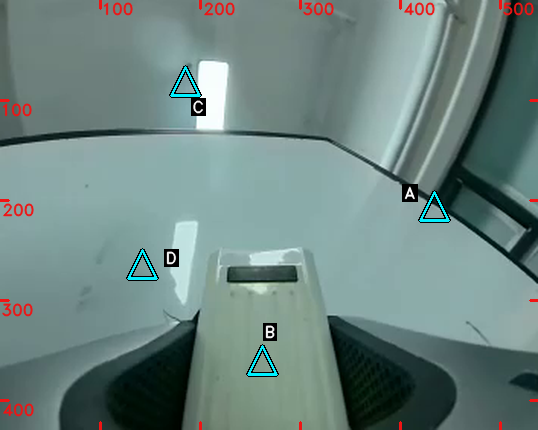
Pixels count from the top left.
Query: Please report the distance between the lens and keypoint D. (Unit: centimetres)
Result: around 14.2 centimetres
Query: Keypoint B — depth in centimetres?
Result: around 6.9 centimetres
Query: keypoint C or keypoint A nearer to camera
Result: keypoint A
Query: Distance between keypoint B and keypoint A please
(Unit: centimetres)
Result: around 41.8 centimetres
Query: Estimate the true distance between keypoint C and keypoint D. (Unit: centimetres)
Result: around 199.7 centimetres
